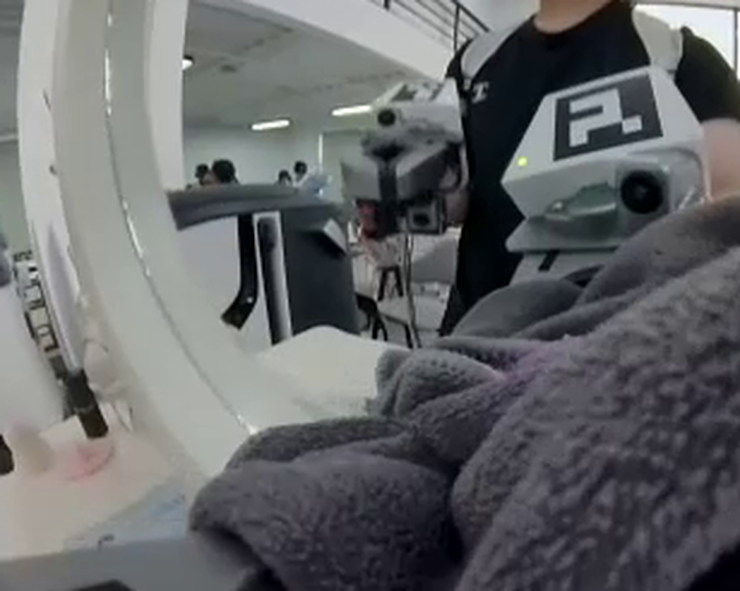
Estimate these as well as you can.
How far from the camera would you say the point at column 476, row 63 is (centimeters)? Approximately 49.8 cm
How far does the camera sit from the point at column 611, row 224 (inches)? Approximately 4.9 in
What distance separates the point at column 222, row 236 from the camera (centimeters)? Approximately 81.4 cm
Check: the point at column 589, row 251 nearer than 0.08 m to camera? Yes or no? No
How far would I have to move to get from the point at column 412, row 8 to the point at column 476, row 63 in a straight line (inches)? Approximately 162.7 in
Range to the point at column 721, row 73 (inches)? Approximately 10.6 in
